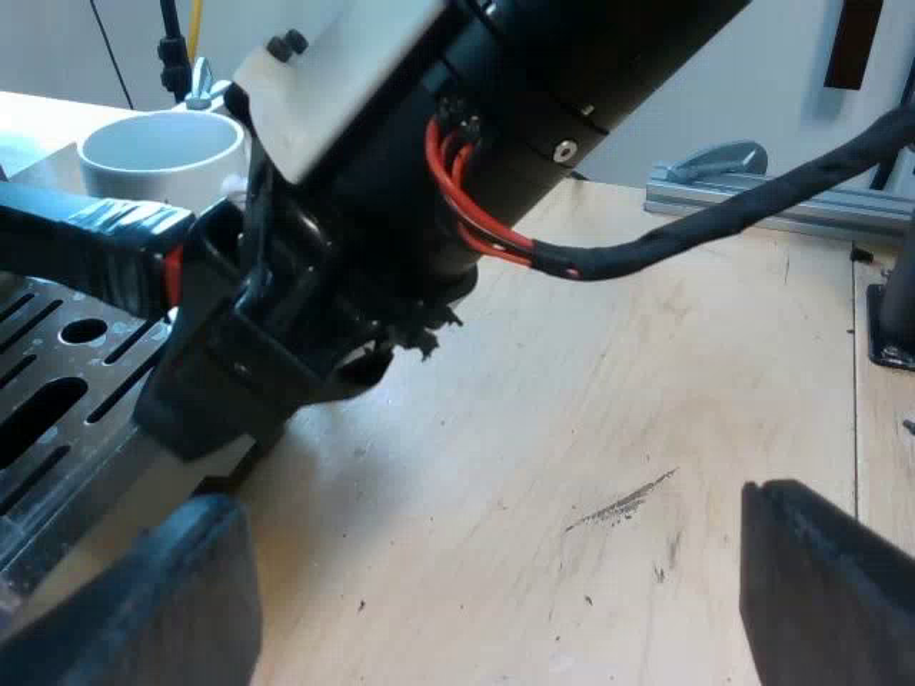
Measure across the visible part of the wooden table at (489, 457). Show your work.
Physical size ≈ 26.5 cm
Opposite edges: (266, 457), (852, 457)
Size in pixels = 852 - 266 = 586 px
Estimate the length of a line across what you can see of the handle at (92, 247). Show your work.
Physical size ≈ 2.8 cm
Opposite edges: (86, 295), (100, 197)
Size in pixels = √((100 - 86)² + (295 - 197)²) = 99 px
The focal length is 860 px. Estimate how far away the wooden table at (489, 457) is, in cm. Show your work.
Depth = focal length · physical size / size in pixels = 860 · 26.5 / 586 = 38.9 cm
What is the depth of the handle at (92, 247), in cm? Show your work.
Depth = focal length · physical size / size in pixels = 860 · 2.8 / 99 = 24.3 cm
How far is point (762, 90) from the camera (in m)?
1.103
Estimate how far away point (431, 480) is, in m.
0.380
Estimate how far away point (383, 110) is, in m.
0.191
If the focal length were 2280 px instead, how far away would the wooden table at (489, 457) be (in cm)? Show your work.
Depth = focal length · physical size / size in pixels = 2280 · 26.5 / 586 = 103.1 cm
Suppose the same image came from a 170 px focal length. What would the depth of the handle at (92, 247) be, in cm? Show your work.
Depth = focal length · physical size / size in pixels = 170 · 2.8 / 99 = 4.8 cm
